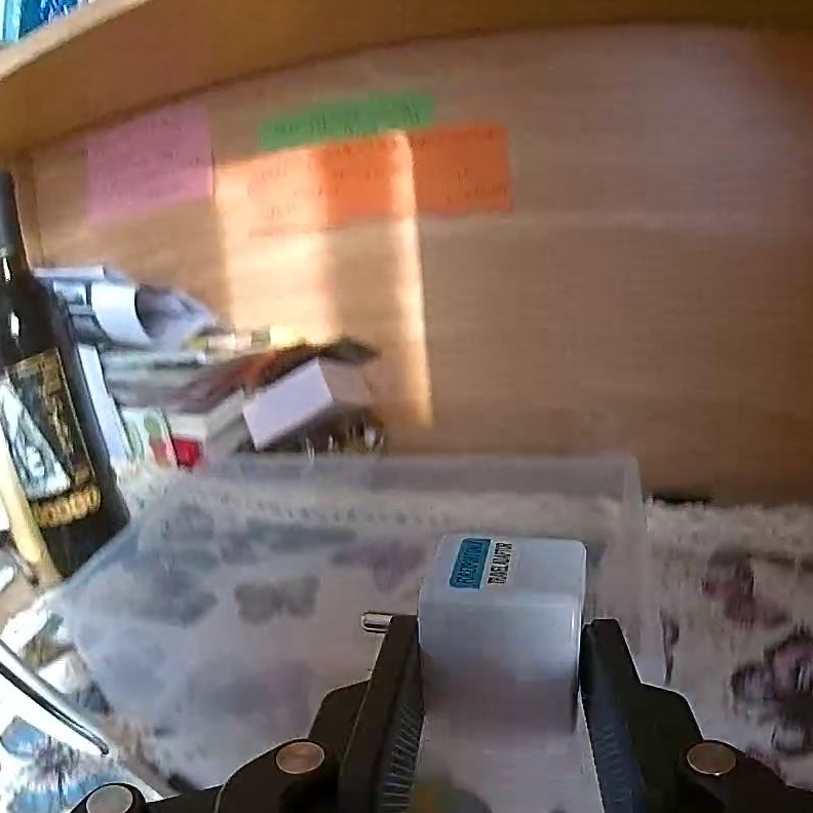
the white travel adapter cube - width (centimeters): 3
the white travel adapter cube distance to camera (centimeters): 11
